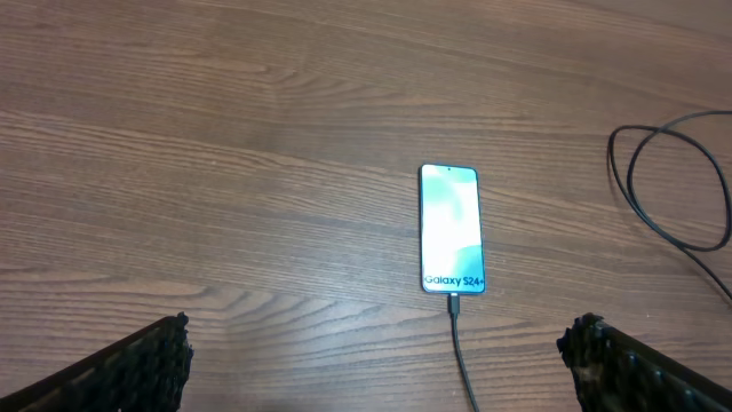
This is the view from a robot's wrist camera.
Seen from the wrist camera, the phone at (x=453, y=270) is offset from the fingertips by 0.10 meters to the right.
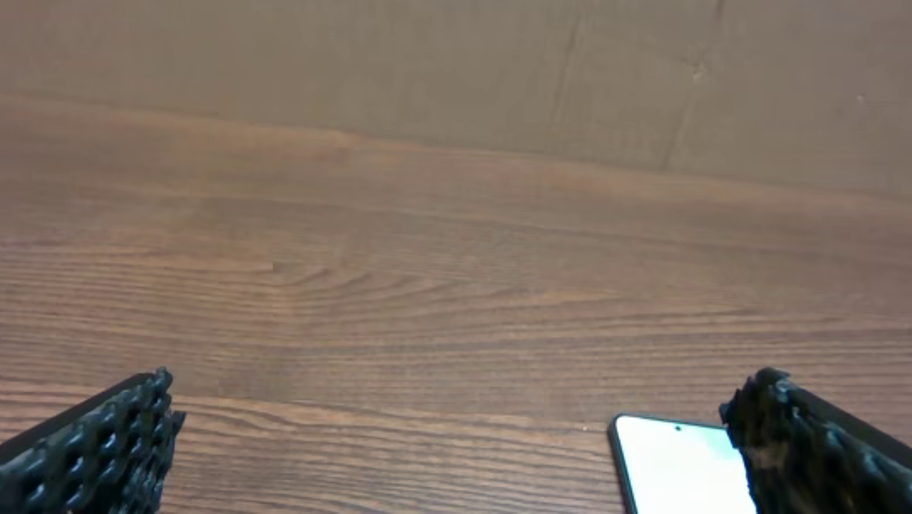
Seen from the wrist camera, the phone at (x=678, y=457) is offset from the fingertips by 0.13 meters to the right.
